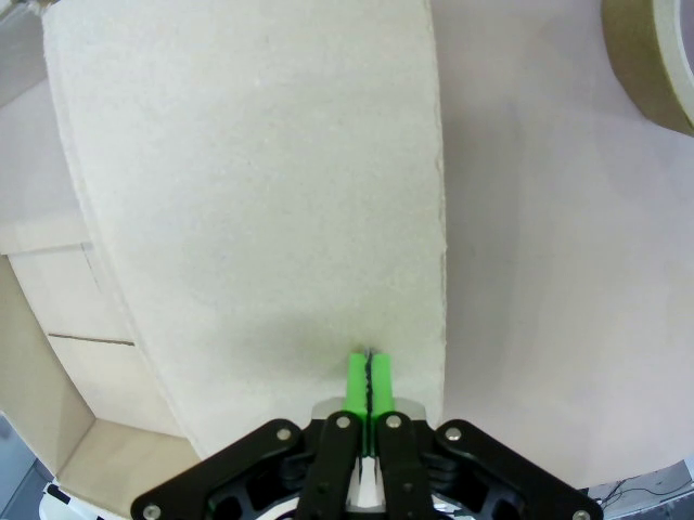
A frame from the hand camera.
Q1. I wonder if the spot at pixel [573, 381] is further away from the camera than the spot at pixel [371, 75].
A1. yes

Q2. How far from the camera would you say the spot at pixel [81, 436] is? I need it in inches. Digits only.
A2. 14.0

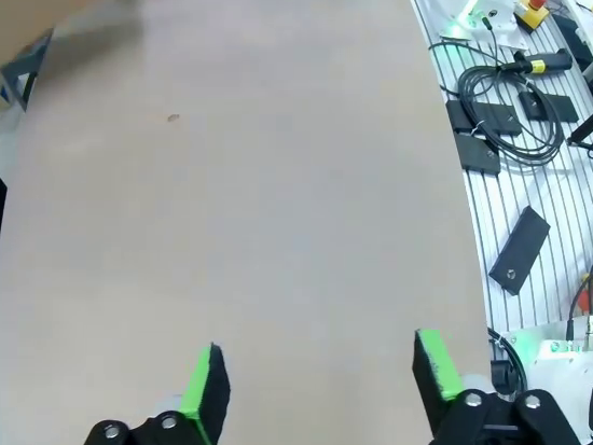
Q3. I wonder if the spot at pixel [79, 213] is further away from the camera than the spot at pixel [462, 389].
A3. yes

Q4. How far from the camera would you say the spot at pixel [290, 301] is? I need it in inches. Digits only.
A4. 15.8

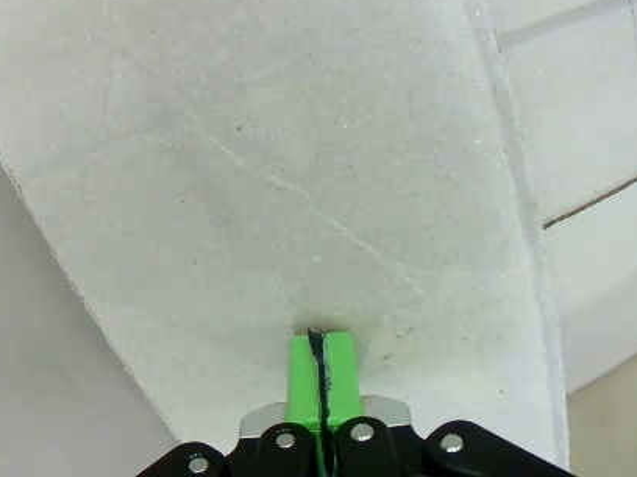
Q5. I wonder if the spot at pixel [450, 91] is further away from the camera than the spot at pixel [531, 463].
A5. yes

Q6. How far from the camera would you say the spot at pixel [155, 284] is? I need it in inches. Digits only.
A6. 5.8

